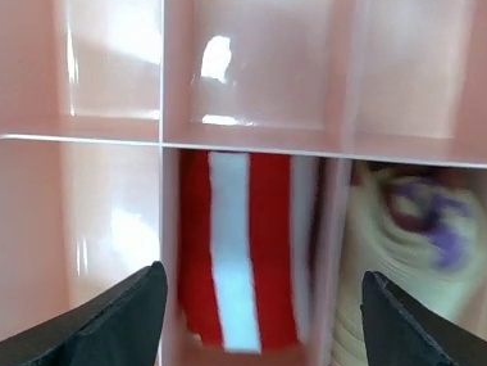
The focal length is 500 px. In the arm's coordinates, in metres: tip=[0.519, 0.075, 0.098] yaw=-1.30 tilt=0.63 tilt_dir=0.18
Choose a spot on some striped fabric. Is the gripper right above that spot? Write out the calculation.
Striped fabric: at (246, 203)
Spot straight below the gripper: (261, 251)
Error right in the picture ~ -0.006 m
Error up in the picture ~ 0.017 m
Picture right, in the arm's axes = (cos(yaw), sin(yaw)) = (cos(-1.30), sin(-1.30)) = (0.267, -0.964)
Picture up, in the arm's axes = (-sin(yaw), cos(yaw)) = (0.964, 0.267)
Move = error right * picture right + error up * picture up = -0.006 * (0.267, -0.964) + 0.017 * (0.964, 0.267) = (0.015, 0.010) m
Target = tip + move = (0.519, 0.075) + (0.015, 0.010) = (0.534, 0.085) m
Distance to move = sqrt(0.015**2 + 0.010**2) = 0.018 m
Lined up (within 0.02 m)? 0.018 < 0.02, so yes
